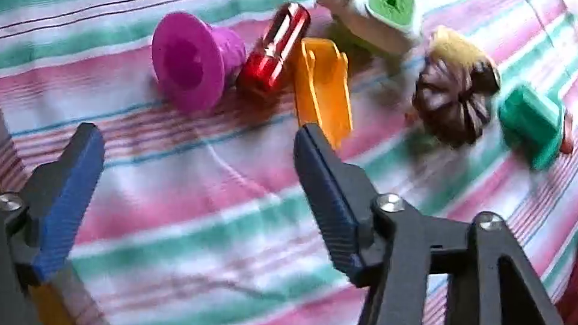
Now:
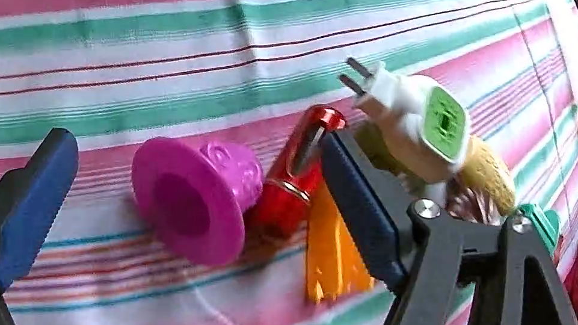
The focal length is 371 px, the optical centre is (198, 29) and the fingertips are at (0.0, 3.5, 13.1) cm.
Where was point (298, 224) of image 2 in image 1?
[284, 92]
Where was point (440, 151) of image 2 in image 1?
[390, 21]
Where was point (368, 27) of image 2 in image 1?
out of view
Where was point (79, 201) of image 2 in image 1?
[114, 87]
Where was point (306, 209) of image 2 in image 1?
[282, 70]
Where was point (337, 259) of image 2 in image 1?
[316, 112]
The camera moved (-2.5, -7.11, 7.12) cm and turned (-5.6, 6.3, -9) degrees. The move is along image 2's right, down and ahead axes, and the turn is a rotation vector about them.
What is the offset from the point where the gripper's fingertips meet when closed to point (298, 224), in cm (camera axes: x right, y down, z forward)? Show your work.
In image 1: (284, 92)
Lens distortion: too large to triangulate
Depth ≈ 14.5 cm
Right of the camera ≈ 4.5 cm
Down from the camera ≈ 8.7 cm
Offset = (right, down, depth) − fingertips = (4.5, 8.7, 14.5) − (0.0, 3.5, 13.1) = (4.5, 5.2, 1.4) cm
Between the fingers? no
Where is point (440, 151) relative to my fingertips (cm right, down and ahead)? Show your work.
In image 1: (390, 21)
Lens distortion: too large to triangulate
Depth ≈ 15.2 cm
Right of the camera ≈ 12.4 cm
Down from the camera ≈ 6.2 cm
Offset = (right, down, depth) − fingertips = (12.4, 6.2, 15.2) − (0.0, 3.5, 13.1) = (12.4, 2.7, 2.1) cm
Between the fingers? no
